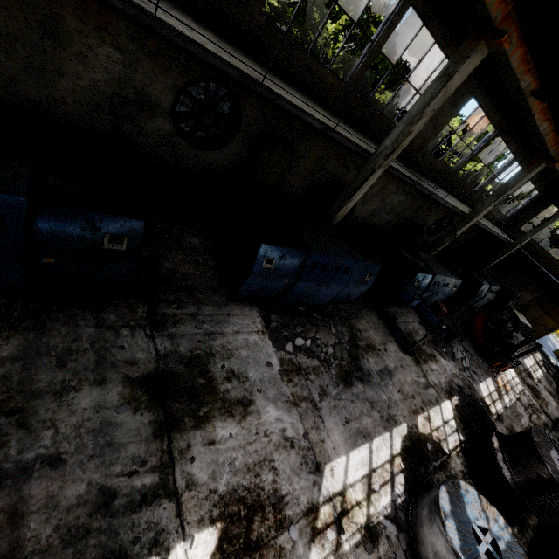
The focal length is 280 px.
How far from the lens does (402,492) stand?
6285mm

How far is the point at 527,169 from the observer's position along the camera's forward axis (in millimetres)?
13078

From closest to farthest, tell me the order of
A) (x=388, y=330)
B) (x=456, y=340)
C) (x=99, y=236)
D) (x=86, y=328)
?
(x=99, y=236), (x=86, y=328), (x=388, y=330), (x=456, y=340)

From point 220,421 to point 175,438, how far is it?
82 centimetres

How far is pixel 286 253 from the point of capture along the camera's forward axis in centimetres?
696

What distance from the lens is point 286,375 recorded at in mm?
6617

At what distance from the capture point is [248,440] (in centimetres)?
517

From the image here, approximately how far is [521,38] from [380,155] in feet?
13.7

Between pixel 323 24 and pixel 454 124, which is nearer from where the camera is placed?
pixel 323 24

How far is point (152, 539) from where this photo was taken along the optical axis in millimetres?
3680

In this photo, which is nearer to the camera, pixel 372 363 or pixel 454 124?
pixel 372 363

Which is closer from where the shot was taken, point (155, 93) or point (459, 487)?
point (459, 487)

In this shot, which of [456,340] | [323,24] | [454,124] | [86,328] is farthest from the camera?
[454,124]

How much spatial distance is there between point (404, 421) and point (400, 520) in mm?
2491

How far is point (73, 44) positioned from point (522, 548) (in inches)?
575

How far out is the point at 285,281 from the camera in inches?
295

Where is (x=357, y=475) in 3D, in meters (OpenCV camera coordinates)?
(1.66, 4.17, 5.95)

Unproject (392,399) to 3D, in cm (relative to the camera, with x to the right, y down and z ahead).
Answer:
(331, 351, 817)

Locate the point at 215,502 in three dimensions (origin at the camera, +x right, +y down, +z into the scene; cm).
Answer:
(-99, 343, 430)

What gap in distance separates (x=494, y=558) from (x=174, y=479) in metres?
6.27

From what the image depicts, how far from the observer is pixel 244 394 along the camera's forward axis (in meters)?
5.73

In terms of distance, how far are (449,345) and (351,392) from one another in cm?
733

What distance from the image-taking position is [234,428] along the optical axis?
5.17m
